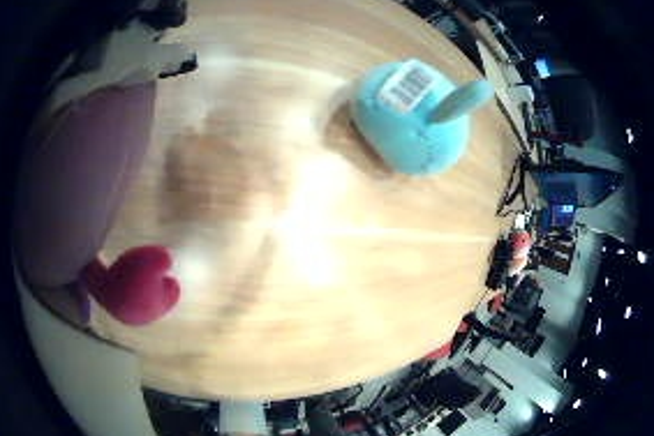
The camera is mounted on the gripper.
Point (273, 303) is 0.0 inches above the table.
